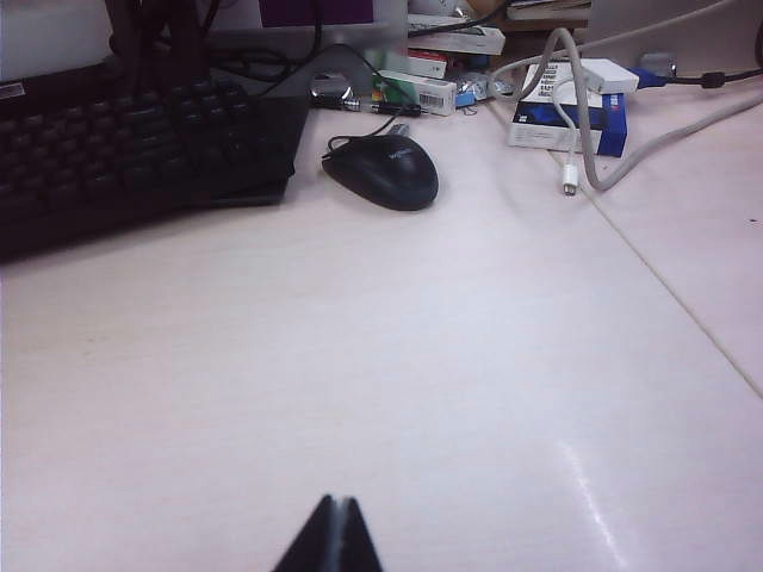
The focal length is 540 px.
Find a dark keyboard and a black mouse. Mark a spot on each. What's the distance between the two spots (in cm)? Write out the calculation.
Dark keyboard: at (119, 143), depth ≈ 39.8 cm
Black mouse: at (385, 169), depth ≈ 39.4 cm
Difference across the image ≈ 19.5 cm
Depth difference = 39.8 − 39.4 = 0.4 cm
Total distance = √(difference across the image² + depth difference²) = √(19.5² + 0.4²) = 19.5 cm
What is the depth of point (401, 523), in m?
0.216
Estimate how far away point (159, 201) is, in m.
0.378
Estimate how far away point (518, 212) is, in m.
0.397
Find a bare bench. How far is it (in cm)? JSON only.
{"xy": [395, 358], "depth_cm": 28.6}
